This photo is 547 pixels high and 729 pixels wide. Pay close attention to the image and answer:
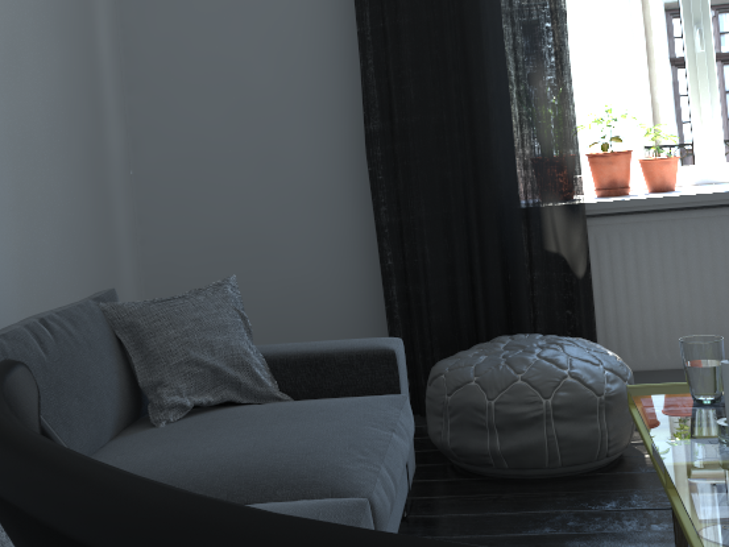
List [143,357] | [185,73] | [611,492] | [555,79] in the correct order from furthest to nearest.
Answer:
[185,73] → [555,79] → [611,492] → [143,357]

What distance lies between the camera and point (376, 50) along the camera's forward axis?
438 centimetres

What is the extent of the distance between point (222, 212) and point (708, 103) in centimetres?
205

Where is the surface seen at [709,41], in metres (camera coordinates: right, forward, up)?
(1.42, 4.82, 0.96)

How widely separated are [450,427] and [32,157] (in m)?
1.59

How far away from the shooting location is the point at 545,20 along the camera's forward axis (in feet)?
14.1

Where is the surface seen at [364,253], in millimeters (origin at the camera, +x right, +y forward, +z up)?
(-2, 4620, 80)

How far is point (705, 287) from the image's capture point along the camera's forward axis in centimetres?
450

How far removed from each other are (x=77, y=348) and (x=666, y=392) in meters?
6.85

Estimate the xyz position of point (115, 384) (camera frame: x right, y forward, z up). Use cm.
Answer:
(-66, 307, -29)

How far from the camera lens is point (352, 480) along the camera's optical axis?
8.22 feet

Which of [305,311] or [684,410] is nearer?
[305,311]

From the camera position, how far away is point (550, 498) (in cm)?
349

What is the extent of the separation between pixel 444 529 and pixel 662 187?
1931 mm

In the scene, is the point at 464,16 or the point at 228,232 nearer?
the point at 464,16

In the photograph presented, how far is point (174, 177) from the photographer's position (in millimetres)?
4671

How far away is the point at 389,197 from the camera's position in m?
4.45

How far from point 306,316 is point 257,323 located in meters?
0.20

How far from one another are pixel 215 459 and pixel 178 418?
48cm

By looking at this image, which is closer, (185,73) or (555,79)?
(555,79)

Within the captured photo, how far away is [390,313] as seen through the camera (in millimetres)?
4497

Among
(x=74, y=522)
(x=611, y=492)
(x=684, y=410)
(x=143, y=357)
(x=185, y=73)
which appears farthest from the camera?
(x=684, y=410)

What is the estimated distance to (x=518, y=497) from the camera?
11.6 ft
